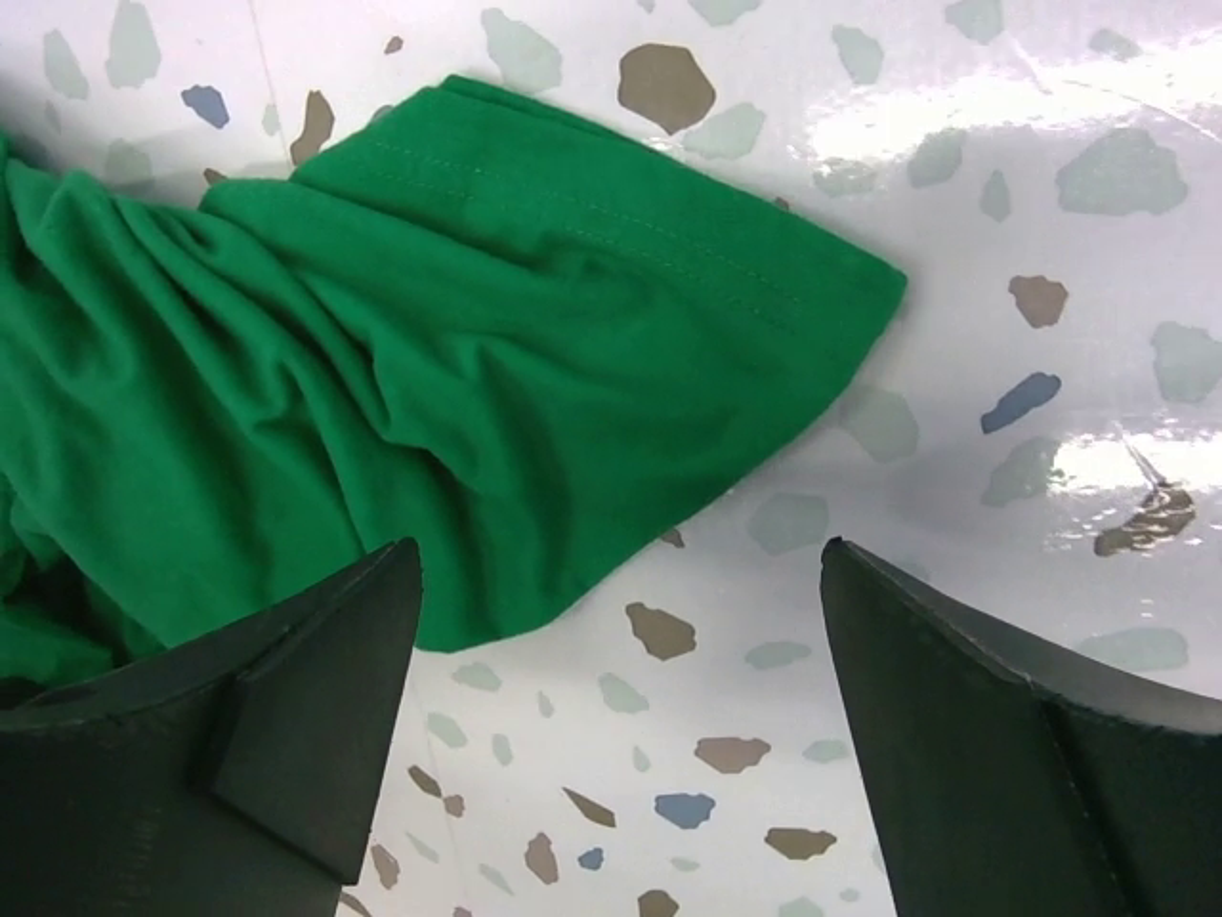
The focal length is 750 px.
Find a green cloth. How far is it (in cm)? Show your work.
Pixel: (503, 339)
Edges: (420, 93), (466, 647)
Apparent size = √((466 - 420)² + (647 - 93)²) = 556 px
Actual size ≈ 13.4 cm
Depth = focal length × actual size / apparent size = 750 × 13.4 / 556 = 18.1 cm
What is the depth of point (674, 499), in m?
0.178
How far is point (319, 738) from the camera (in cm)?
10.1
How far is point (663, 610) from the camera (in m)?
0.192
